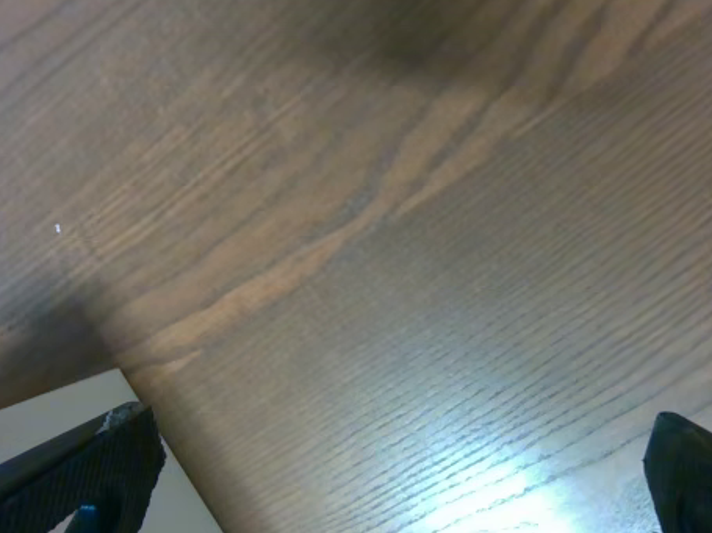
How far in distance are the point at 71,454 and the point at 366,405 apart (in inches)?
8.50

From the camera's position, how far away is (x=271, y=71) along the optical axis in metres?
0.289

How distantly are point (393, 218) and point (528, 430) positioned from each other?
13.4 cm

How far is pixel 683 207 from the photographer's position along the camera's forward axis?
0.772ft

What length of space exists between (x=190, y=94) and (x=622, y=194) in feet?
0.805

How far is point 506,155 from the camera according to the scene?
10.11 inches

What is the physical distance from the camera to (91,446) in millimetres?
84

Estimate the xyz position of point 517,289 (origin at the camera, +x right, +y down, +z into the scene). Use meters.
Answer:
(0.084, 0.012, 0.259)

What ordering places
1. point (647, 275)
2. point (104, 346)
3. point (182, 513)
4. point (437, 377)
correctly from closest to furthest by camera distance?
point (647, 275) → point (437, 377) → point (182, 513) → point (104, 346)

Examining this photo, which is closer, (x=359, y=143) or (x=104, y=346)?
(x=359, y=143)

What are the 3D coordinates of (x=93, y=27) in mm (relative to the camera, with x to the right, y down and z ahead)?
(-158, -145, 318)

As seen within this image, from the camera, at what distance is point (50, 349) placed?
0.340 metres

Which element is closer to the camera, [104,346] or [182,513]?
[182,513]

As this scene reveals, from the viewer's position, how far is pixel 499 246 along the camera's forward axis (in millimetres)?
260

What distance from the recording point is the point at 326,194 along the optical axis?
28.4cm

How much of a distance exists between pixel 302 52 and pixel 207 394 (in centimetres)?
20.6

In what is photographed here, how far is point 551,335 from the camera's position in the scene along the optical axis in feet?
0.839

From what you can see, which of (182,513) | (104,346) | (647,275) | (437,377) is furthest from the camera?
(104,346)

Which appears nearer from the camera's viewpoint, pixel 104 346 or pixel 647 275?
pixel 647 275

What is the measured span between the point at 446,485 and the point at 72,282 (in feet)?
0.851

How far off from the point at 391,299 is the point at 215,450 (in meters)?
0.144

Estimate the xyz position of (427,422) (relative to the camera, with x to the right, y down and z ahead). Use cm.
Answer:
(4.0, 8.6, 27.6)

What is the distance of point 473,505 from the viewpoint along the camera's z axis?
272mm
